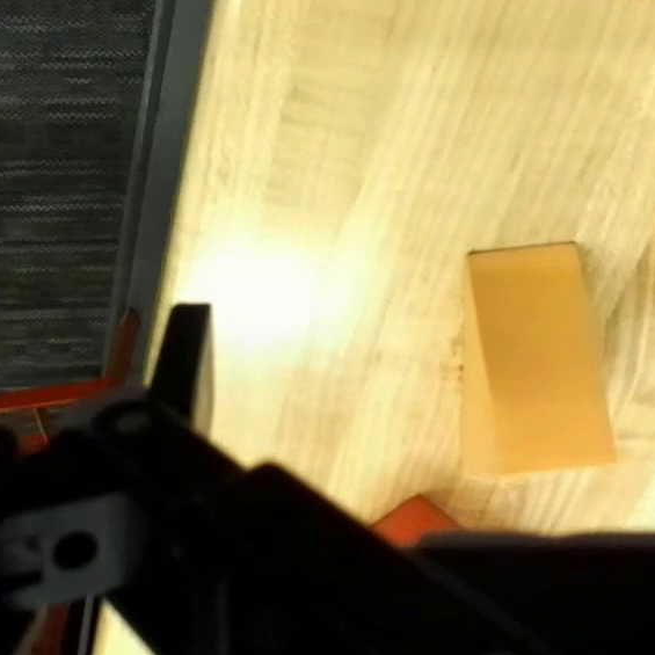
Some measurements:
estimated width of the triangular block: 5 cm.
camera-to-table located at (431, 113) distance: 26 cm.
the triangular block longest visible dimension: 7 cm.
